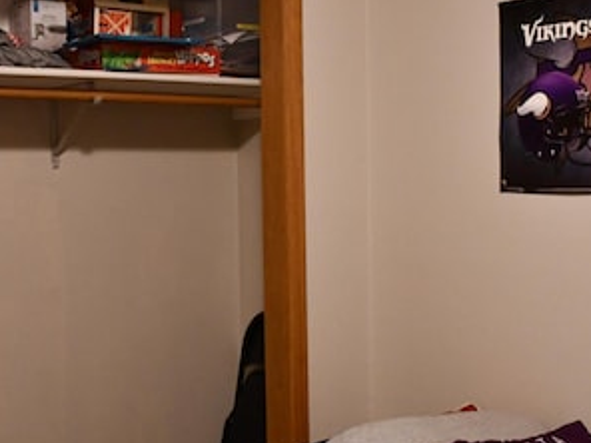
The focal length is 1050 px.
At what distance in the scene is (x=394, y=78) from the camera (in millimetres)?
3152

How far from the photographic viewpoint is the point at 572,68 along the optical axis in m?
2.65

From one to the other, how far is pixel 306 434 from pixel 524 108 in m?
1.14

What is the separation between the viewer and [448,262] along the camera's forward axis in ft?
9.90

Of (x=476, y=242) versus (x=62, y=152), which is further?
(x=62, y=152)

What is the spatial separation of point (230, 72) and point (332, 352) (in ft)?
3.00

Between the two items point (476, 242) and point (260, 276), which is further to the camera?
point (260, 276)

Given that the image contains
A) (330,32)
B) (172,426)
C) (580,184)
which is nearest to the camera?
(580,184)

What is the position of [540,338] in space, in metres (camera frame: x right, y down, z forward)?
(0.65, 0.31, 2.76)

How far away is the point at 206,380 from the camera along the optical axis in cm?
381

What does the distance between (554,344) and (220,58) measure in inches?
52.4

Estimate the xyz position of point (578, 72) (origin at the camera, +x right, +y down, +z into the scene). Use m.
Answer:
(0.71, -0.38, 2.63)

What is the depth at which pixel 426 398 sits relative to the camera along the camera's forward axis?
10.2ft

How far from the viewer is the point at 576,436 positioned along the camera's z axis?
248cm

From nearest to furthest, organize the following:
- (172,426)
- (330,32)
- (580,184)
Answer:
(580,184), (330,32), (172,426)

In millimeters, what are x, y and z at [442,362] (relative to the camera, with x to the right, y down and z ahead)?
(430, 412, 3051)

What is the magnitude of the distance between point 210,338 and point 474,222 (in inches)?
49.7

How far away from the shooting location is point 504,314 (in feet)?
9.38

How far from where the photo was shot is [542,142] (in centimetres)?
273

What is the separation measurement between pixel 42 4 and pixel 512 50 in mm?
1325

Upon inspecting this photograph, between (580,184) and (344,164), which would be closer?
(580,184)

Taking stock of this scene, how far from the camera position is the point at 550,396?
9.00 feet

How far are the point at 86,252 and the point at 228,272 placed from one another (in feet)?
1.82
